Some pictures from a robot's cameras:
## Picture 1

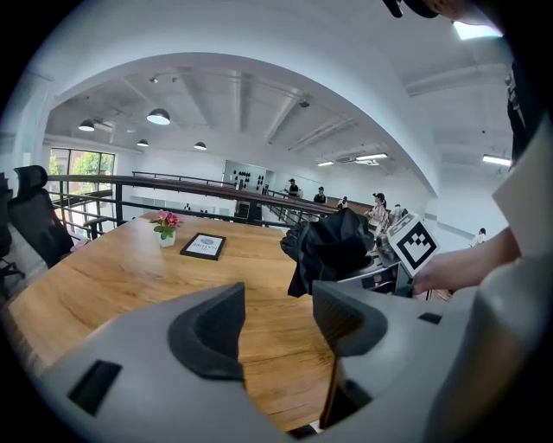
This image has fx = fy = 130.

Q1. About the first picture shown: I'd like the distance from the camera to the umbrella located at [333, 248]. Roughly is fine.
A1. 18 cm

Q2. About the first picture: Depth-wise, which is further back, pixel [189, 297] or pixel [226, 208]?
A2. pixel [226, 208]

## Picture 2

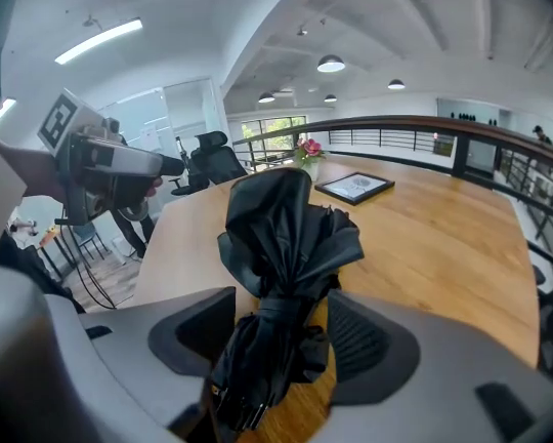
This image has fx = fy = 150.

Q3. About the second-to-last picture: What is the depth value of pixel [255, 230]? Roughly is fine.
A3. 88 cm

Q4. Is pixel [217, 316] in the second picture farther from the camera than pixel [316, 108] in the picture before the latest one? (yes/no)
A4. no

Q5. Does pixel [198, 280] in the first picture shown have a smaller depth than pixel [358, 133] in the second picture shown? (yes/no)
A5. yes

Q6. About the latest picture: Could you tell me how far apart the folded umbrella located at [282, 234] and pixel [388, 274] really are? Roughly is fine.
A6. 16 cm

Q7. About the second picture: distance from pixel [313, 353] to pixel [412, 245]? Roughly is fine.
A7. 22 cm

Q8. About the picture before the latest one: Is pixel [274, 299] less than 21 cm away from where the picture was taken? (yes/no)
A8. no

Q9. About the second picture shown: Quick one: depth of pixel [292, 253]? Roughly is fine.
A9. 13 cm

